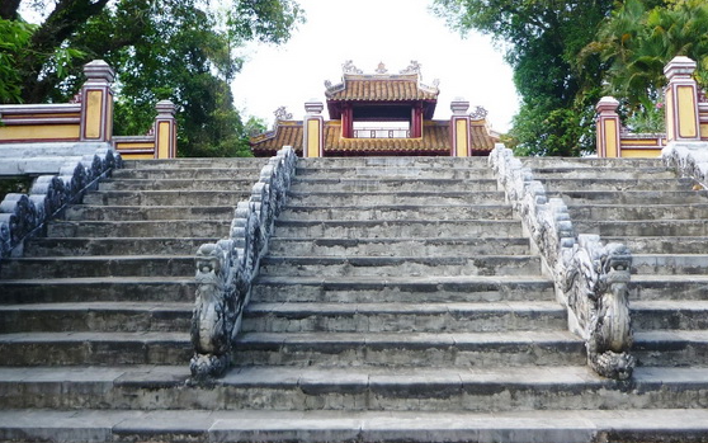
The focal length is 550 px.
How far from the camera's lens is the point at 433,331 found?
483cm

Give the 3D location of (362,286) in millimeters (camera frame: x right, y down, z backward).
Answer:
(83, 637, -5361)

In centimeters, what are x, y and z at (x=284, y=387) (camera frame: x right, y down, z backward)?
(-51, 123, -403)

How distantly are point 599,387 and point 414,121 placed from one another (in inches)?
722

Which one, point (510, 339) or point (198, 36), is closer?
point (510, 339)

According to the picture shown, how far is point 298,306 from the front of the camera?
16.9ft

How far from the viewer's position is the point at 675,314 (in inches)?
187

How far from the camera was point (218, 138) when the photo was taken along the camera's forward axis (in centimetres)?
2155

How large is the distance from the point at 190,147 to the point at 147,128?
111 inches

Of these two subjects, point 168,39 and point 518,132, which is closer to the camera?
point 168,39

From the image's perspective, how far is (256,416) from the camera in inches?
152

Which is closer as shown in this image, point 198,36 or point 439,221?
point 439,221

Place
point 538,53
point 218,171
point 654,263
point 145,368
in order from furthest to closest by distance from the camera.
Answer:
point 538,53 > point 218,171 > point 654,263 > point 145,368

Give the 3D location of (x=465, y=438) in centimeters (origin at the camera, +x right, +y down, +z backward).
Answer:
(73, 142, -353)

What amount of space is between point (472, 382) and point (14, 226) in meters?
5.21

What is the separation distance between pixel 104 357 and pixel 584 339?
3943 mm

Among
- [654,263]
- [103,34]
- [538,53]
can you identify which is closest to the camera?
[654,263]

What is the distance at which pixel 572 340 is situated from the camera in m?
4.42

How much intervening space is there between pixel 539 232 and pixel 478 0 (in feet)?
68.2

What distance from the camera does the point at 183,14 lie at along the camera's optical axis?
15.2 m

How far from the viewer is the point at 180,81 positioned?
18.9 meters

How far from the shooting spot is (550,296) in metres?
5.23

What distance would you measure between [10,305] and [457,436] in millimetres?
4423
